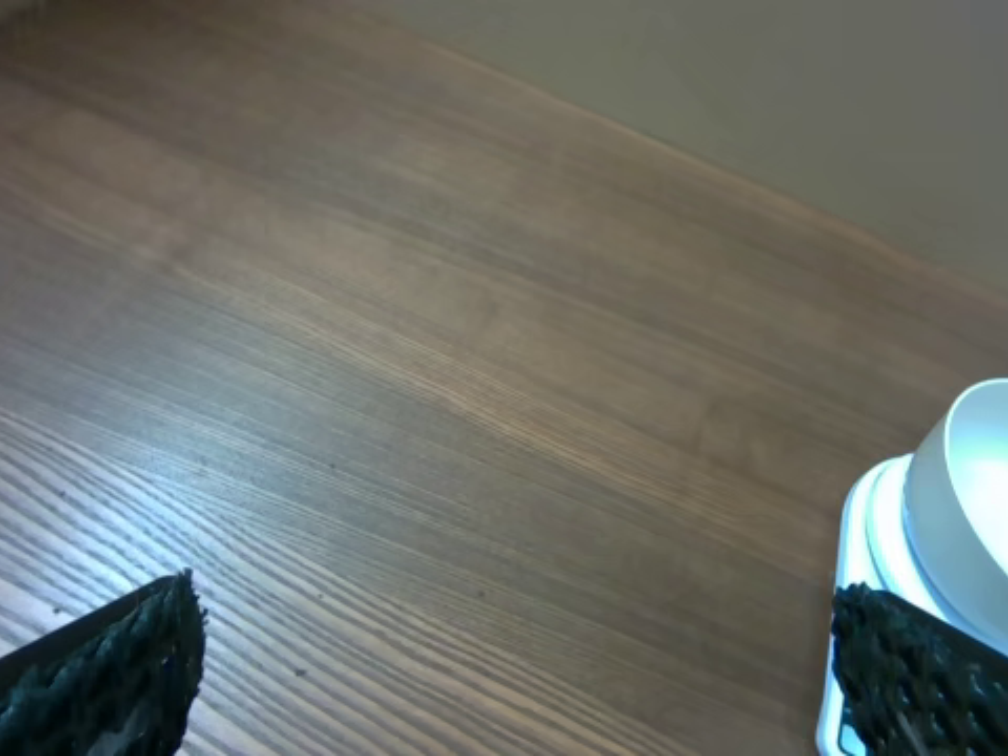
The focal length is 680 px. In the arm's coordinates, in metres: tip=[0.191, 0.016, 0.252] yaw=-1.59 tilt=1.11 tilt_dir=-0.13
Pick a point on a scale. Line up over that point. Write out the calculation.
Scale: at (876, 563)
Spot straight below the gripper: below the picture
Gap right in the picture ≈ 0.260 m
Gap up in the picture ≈ 0.121 m
Picture right, in the arm's axes = (cos(yaw), sin(yaw)) = (cos(-1.59), sin(-1.59)) = (-0.019, -1.000)
Picture up, in the arm's axes = (-sin(yaw), cos(yaw)) = (1.000, -0.019)
Move = gap right * picture right + gap up * picture up = 0.260 * (-0.019, -1.000) + 0.121 * (1.000, -0.019) = (0.116, -0.262) m
Target = tip + move = (0.191, 0.016) + (0.116, -0.262) = (0.307, -0.246) m
Length of the move = sqrt(0.116^2 + (-0.262)^2) = 0.287 m
Lined up to begin with (within 0.02 m)? 0.287 >= 0.02, so no
